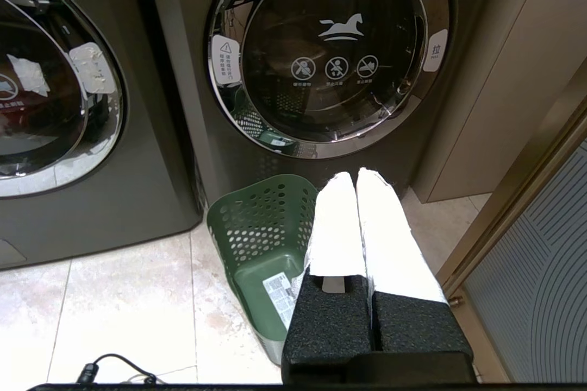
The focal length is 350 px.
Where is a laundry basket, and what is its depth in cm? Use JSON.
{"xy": [260, 216], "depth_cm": 93.6}
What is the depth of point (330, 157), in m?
0.932
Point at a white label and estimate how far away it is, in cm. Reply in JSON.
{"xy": [88, 60], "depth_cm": 63.7}
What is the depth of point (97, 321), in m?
0.909
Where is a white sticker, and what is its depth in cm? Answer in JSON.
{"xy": [224, 45], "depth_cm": 65.6}
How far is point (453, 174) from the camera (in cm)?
111.3
